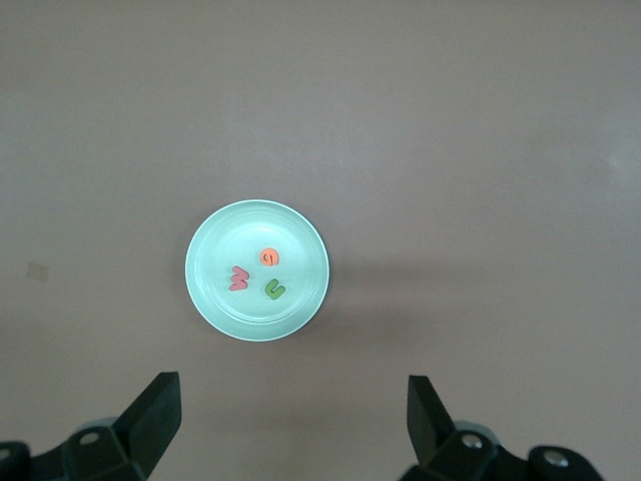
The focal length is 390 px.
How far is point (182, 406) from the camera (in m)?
0.58
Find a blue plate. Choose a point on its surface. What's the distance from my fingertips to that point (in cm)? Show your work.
Where the fingertips would meet: at (297, 383), depth ≈ 16.4 cm
Blue plate: at (256, 265), depth ≈ 55.5 cm
Forward = object depth - fingertip depth = 55.5 - 16.4 = 39.1 cm
Right of the fingertips ≈ -8.4 cm
Down from the fingertips ≈ -2.7 cm
Distance = √(forward² + right² + down²) = √(39.1² + (-8.4)² + (-2.7)²) = 40.1 cm
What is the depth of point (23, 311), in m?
0.56
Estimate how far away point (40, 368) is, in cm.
57.1
